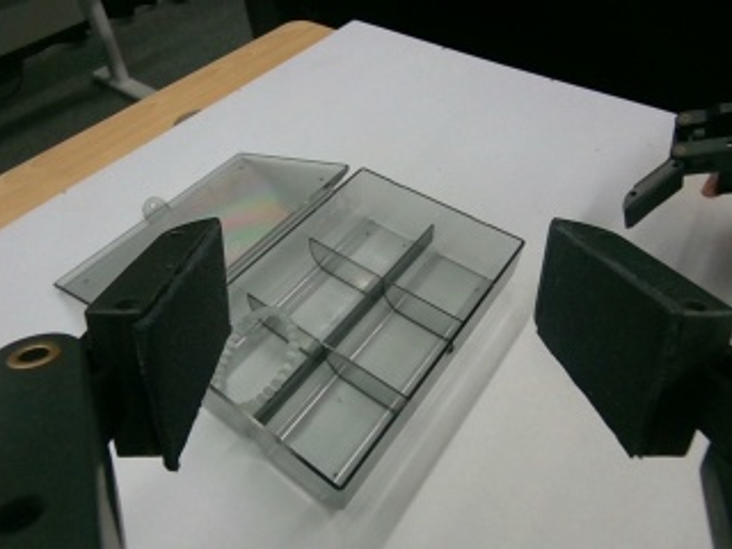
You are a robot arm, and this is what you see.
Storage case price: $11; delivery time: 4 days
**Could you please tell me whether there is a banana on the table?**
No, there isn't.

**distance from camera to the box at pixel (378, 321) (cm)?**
Around 31.3 cm.

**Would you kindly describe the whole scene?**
An open, see-through plastic box with dividers sits on a white-topped table, with a pale beaded ring in one of its compartments. Black gripper jaws frame the view from both sides, and part of another gripper shows at the right. The background is dark, with a wooden table edge visible at the upper left.

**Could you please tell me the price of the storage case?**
$11

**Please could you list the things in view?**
Compartment box with lid, pale beaded ring, table, black gripper jaws, another gripper

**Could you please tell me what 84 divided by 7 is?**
84 divided by 7 is 12.

